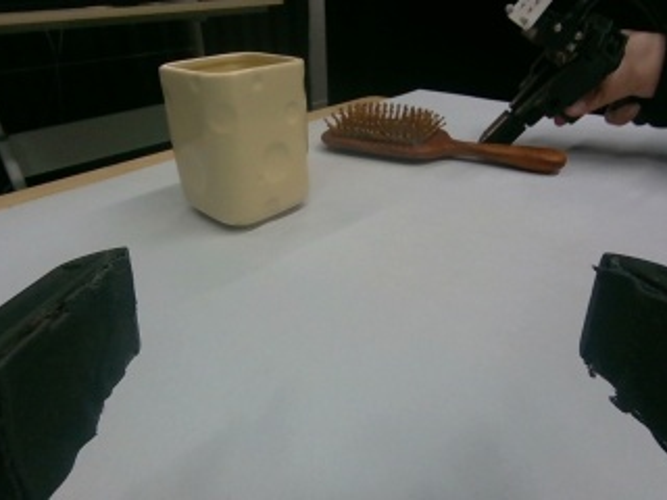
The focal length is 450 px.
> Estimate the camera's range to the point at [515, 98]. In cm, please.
43.8 cm
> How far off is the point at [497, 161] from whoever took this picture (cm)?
43.7 cm
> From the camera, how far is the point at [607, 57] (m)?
0.372 m
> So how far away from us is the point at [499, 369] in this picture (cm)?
21.2 cm
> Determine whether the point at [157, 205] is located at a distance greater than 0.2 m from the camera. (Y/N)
Y
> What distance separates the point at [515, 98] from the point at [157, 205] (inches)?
13.6 in
